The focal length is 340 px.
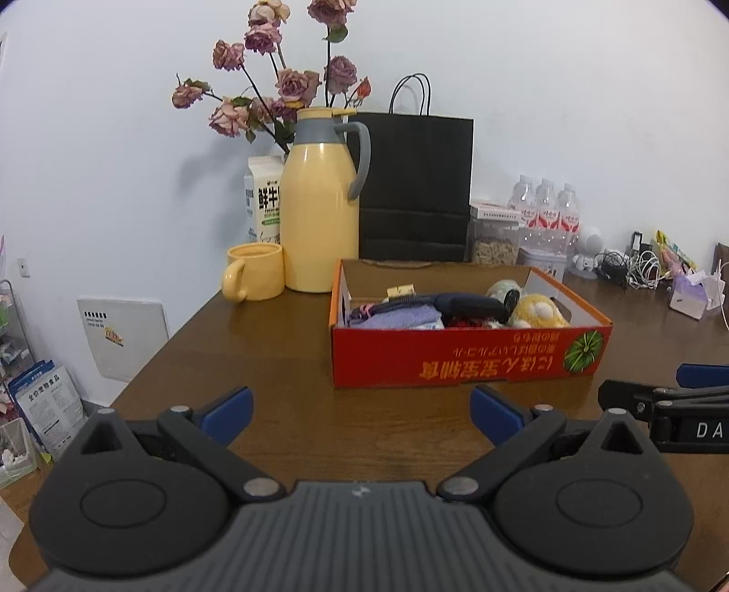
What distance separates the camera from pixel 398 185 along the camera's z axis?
654mm

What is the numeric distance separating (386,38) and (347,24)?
0.099 metres

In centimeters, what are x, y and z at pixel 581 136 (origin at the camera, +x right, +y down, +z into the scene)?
(56.4, -43.1, 66.1)

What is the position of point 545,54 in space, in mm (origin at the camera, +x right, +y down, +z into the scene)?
(457, -624, 583)

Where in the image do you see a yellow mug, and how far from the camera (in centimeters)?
(255, 278), 53.1 centimeters

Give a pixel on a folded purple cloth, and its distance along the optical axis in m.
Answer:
(401,317), 0.388 m

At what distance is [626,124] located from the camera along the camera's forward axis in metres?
0.624

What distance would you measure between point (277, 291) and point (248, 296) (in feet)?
0.169

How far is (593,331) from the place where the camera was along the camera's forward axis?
0.322 metres

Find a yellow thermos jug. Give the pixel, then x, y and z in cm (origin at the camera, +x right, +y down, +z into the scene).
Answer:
[319,205], at (-6.8, -15.7, 52.6)

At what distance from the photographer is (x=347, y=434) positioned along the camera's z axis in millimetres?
282

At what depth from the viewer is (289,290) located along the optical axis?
23.16 inches

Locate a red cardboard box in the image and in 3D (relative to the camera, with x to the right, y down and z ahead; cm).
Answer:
(465, 360), at (10.4, 5.7, 32.9)

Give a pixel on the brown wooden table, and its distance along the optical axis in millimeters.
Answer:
(283,346), 415 millimeters

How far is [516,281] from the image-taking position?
0.541 metres

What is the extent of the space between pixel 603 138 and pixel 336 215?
0.754 metres

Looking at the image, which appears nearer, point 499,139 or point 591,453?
point 591,453

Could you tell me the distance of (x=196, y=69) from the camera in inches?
25.26

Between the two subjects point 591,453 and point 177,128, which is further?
point 177,128

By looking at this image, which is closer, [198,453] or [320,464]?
[198,453]

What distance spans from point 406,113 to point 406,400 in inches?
25.29

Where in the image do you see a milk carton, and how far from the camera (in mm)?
(264, 201), 604 mm

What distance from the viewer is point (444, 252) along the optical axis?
27.15 inches
